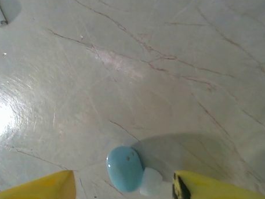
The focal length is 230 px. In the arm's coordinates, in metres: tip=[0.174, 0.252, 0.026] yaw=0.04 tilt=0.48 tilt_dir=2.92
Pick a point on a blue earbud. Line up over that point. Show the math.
Blue earbud: pixel (124, 169)
Going straight down, the gripper lands at: (134, 168)
Error right in the image ≈ -0.004 m
Error up in the image ≈ -0.001 m
Image right, in the arm's axes = (cos(yaw), sin(yaw)) = (cos(0.04), sin(0.04)) = (0.999, 0.040)
Image up, in the arm's axes = (-sin(yaw), cos(yaw)) = (-0.040, 0.999)
Move = error right × image right + error up × image up = -0.004 × (0.999, 0.040) + (-0.001) × (-0.040, 0.999) = (-0.004, -0.001) m
Goal = tip + move = (0.174, 0.252) + (-0.004, -0.001) = (0.170, 0.251) m
Distance to move = √((-0.004)² + (-0.001)²) = 0.004 m
Already lined up (within 0.02 m)? 0.004 < 0.02, so yes
